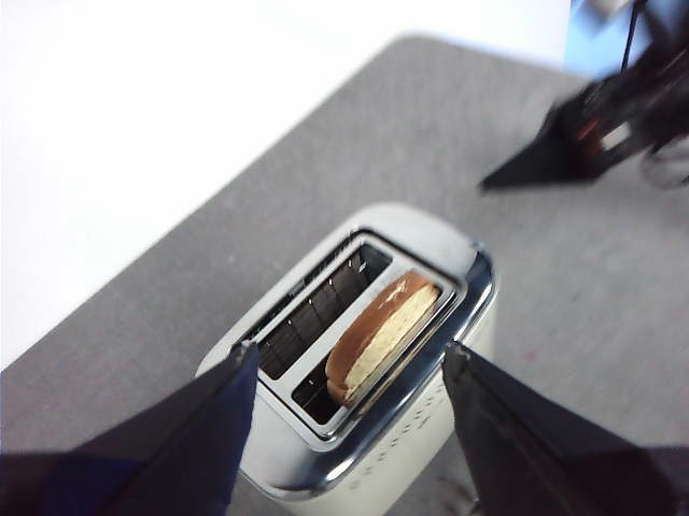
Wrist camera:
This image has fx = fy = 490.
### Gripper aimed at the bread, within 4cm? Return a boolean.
False

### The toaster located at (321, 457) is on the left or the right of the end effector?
left

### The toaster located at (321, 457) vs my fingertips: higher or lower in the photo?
Lower

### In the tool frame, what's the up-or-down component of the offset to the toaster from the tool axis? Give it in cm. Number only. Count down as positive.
16.9

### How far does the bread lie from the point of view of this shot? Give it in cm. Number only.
33.8

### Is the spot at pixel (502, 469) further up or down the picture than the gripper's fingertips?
Down

